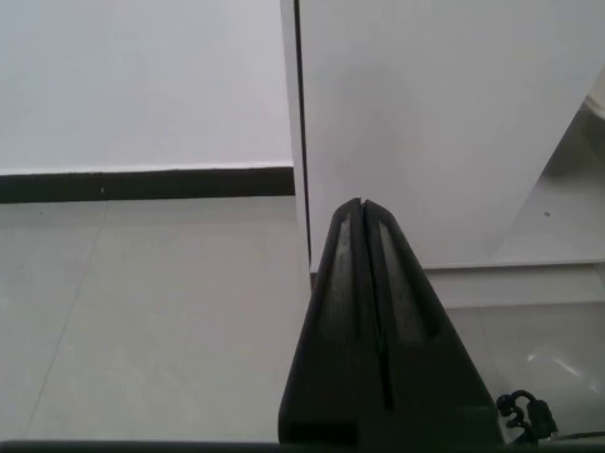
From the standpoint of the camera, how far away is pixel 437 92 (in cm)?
36.4

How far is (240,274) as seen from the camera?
752 millimetres

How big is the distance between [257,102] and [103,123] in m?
0.276

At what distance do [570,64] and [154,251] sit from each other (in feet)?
2.311

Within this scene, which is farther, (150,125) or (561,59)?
(150,125)

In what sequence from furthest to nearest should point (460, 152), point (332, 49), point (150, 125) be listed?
point (150, 125)
point (460, 152)
point (332, 49)

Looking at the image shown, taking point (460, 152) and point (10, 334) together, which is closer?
point (460, 152)

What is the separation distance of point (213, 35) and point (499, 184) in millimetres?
461

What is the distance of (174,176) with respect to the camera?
812 mm

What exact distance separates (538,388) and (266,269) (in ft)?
1.632

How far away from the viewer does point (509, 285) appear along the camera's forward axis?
0.700 m

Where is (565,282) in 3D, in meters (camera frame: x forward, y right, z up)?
(0.704, 0.474, -0.101)

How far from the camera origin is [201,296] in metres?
0.731

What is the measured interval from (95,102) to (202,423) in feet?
1.800

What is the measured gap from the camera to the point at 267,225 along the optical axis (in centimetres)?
80.8

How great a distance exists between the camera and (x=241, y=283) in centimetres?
74.2

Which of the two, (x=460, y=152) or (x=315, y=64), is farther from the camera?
(x=460, y=152)

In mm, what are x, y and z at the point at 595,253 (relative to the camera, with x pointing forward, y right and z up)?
(587, 443, -41)

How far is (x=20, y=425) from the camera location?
0.619 meters

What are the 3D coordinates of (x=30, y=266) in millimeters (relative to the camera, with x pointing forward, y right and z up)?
(780, -502, -74)

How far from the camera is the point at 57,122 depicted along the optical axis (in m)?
0.737

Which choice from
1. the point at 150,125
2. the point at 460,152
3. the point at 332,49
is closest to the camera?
the point at 332,49

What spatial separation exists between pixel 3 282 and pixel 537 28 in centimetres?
89.3
